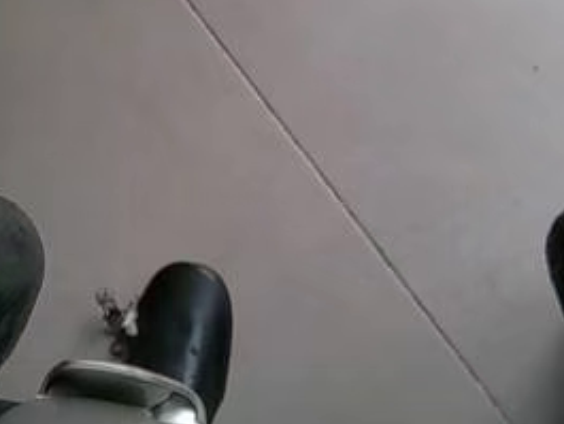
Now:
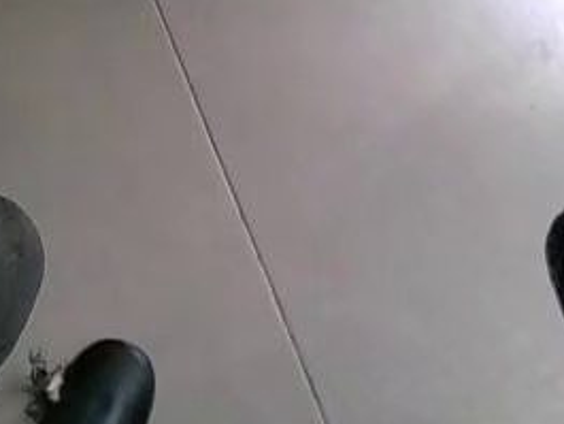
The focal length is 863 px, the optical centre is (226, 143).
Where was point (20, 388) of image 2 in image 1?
[98, 331]
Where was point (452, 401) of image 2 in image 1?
[530, 233]
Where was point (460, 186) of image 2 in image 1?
[483, 15]
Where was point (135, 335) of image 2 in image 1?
[197, 254]
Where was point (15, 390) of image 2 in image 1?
[95, 334]
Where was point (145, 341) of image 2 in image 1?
[209, 257]
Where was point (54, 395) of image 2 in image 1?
[131, 329]
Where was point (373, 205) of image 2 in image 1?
[398, 59]
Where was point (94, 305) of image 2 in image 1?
[147, 234]
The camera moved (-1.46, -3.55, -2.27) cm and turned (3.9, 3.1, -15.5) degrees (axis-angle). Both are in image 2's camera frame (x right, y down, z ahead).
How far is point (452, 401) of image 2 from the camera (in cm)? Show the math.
Match in image 1: (530, 233)
Lens distortion: small
Without the rotation = (530, 233) rotated by (-3.9, -3.1, 15.5) degrees = (440, 362)
Disparity in y = 362 − 401 = -39 px
Pixels from centre = 362 − 143 = 219 px
Depth = (focal length × move down − pixels from centre × move ahead) / disparity = (863 × (-3.55) − 219 × (-2.27)) / (-39) = (-3063.65 − (-497.13)) / (-39) = -2566.52 / (-39) = 65.8 cm
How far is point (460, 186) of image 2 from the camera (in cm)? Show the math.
Match in image 1: (483, 15)
Lens distortion: small
Without the rotation = (483, 15) rotated by (-3.9, -3.1, 15.5) degrees = (449, 141)
Disparity in y = 141 − 186 = -45 px
Pixels from centre = 141 − 143 = -2 px
Depth = (focal length × move down − pixels from centre × move ahead) / disparity = (863 × (-3.55) − (-2) × (-2.27)) / (-45) = (-3063.65 − 4.54) / (-45) = -3068.19 / (-45) = 68.2 cm
